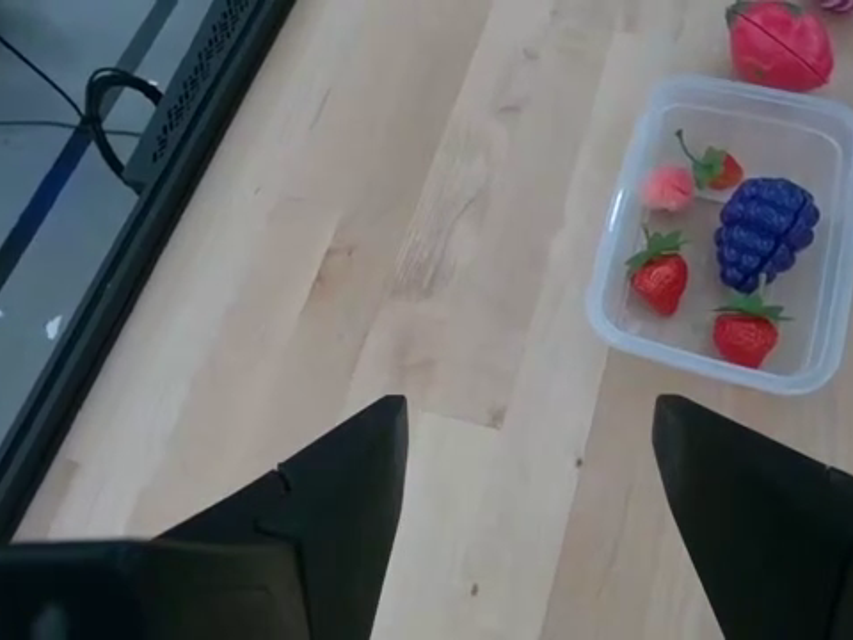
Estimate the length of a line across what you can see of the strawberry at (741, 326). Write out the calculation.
Actual span ~ 3.1 cm
Endpoints: (718, 315), (775, 343)
Apparent span = sqrt((775 - 718)**2 + (343 - 315)**2) = 64 px
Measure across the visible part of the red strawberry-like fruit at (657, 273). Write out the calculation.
Actual span ~ 4.3 cm
Endpoints: (657, 233), (657, 310)
Apparent span = 310 - 233 = 77 px
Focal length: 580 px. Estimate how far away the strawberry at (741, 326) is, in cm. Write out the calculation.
Depth = focal length * actual span / apparent span = 580 * 3.1 / 64 = 28.1 cm
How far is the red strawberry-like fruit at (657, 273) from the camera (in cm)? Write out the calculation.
Depth = focal length * actual span / apparent span = 580 * 4.3 / 77 = 32.4 cm
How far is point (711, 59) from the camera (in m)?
0.400
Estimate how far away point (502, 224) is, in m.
0.370
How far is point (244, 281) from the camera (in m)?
0.373
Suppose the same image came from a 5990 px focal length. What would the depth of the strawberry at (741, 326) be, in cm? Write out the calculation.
Depth = focal length * actual span / apparent span = 5990 * 3.1 / 64 = 290.1 cm
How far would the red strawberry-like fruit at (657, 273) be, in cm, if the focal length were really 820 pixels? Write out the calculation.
Depth = focal length * actual span / apparent span = 820 * 4.3 / 77 = 45.8 cm
